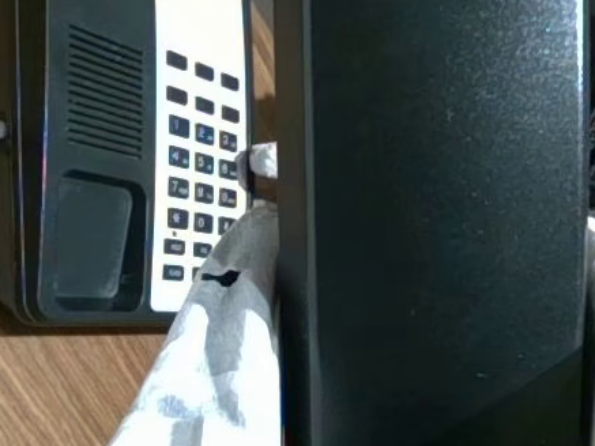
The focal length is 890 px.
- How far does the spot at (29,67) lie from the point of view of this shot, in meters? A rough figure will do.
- 0.38 metres
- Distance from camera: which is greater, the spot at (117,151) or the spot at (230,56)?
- the spot at (230,56)
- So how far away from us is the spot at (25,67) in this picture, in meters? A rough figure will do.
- 0.38 metres
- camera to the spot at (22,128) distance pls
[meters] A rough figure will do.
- 0.38 metres
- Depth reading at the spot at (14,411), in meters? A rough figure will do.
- 0.39 metres
